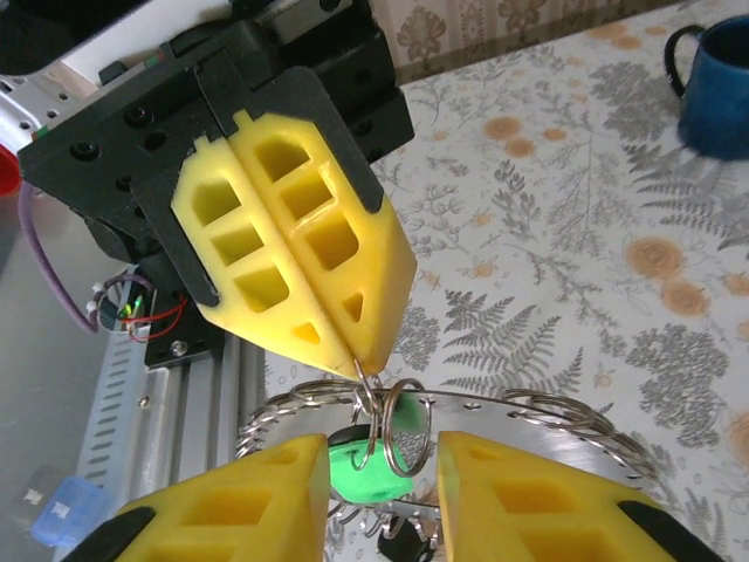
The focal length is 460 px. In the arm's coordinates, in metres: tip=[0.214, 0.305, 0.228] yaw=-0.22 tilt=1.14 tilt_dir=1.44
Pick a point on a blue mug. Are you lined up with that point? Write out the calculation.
Blue mug: pixel (714, 123)
Where the gripper would land if lowered straight down: (400, 482)
Offset right in the image ≈ 0.255 m
Offset up in the image ≈ 0.304 m
Image right, in the arm's axes = (cos(yaw), sin(yaw)) = (cos(-0.22), sin(-0.22)) = (0.976, -0.218)
Image up, in the arm's axes = (-sin(yaw), cos(yaw)) = (0.218, 0.976)
Move = offset right × image right + offset up × image up = 0.255 × (0.976, -0.218) + 0.304 × (0.218, 0.976) = (0.315, 0.241) m
Goal = tip + move = (0.214, 0.305) + (0.315, 0.241) = (0.529, 0.546) m
Length of the move = √(0.315² + 0.241²) = 0.397 m
Lined up (within 0.02 m)? 0.397 ≥ 0.02, so no
